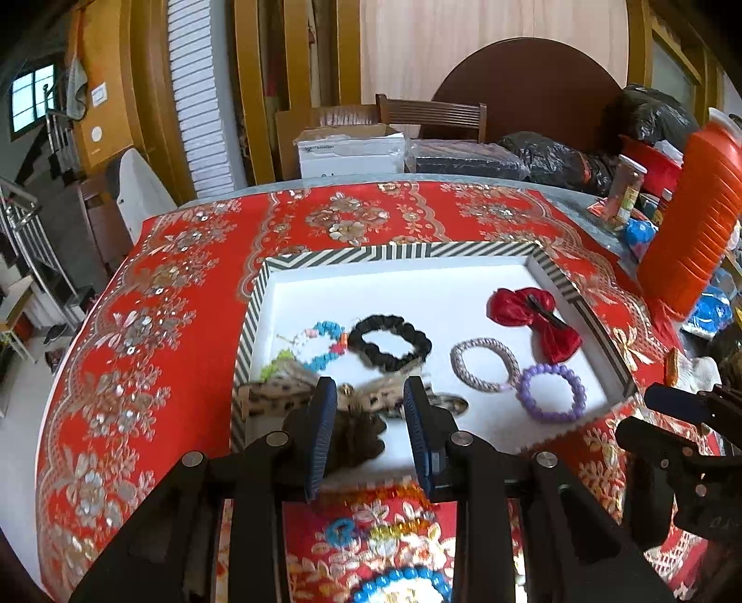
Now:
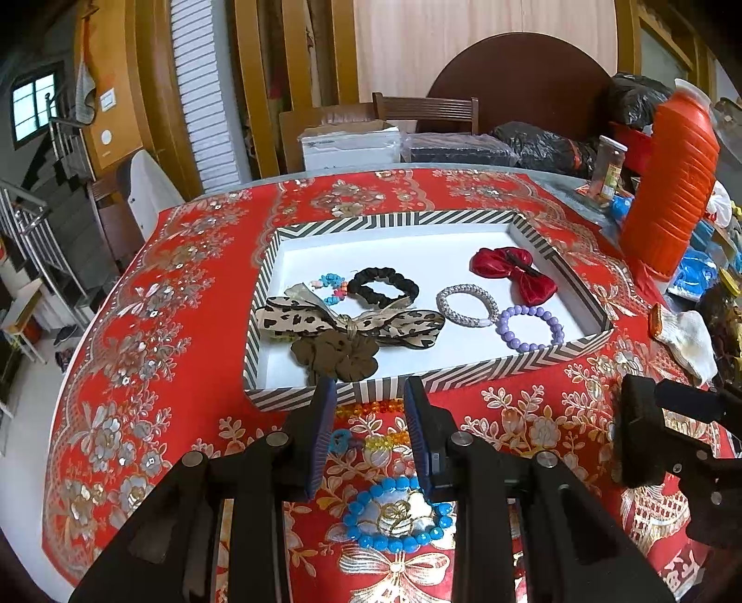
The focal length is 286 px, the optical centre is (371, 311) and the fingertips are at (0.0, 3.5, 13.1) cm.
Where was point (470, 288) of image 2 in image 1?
[489, 342]
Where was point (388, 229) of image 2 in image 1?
[395, 262]
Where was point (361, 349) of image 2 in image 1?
[366, 430]
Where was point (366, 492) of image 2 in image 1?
[371, 582]
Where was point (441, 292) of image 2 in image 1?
[456, 348]
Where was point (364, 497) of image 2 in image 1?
[369, 587]
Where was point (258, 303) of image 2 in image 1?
[244, 358]
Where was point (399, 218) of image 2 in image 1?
[409, 250]
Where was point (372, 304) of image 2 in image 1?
[377, 365]
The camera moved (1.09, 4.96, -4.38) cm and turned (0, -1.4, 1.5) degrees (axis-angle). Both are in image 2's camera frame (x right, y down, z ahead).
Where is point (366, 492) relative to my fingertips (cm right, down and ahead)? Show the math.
In image 1: (371, 582)
Lens distortion: too large to triangulate
Depth by eye ~ 15.9 cm
Right of the camera ~ -0.3 cm
Down from the camera ~ 11.8 cm
Offset = (right, down, depth) - fingertips = (-0.3, 11.8, 15.9) - (0.0, 3.5, 13.1) = (-0.3, 8.3, 2.8) cm
Would closing now pinch that exact spot? no
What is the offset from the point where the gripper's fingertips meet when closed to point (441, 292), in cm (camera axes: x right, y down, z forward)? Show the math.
In image 1: (456, 348)
Lens distortion: small
With the camera's turn undone = (456, 348) rotated by (0, 1.4, -1.5) degrees = (465, 346)
Disparity in y = 346 - 292 = 54 px
Pixels from centre = 346 - 311 = 35 px
Depth = (focal length * move down - pixels from centre * move ahead) / disparity = (286 * 4.96 - 35 * (-4.38)) / 54 = (1418.56 - (-153.3)) / 54 = 1571.86 / 54 = 29.1 cm
Right of the camera ~ 7.3 cm
Down from the camera ~ -1.9 cm
Offset = (right, down, depth) - fingertips = (7.3, -1.9, 29.1) - (0.0, 3.5, 13.1) = (7.3, -5.4, 16.0) cm
Would closing now pinch that exact spot? no
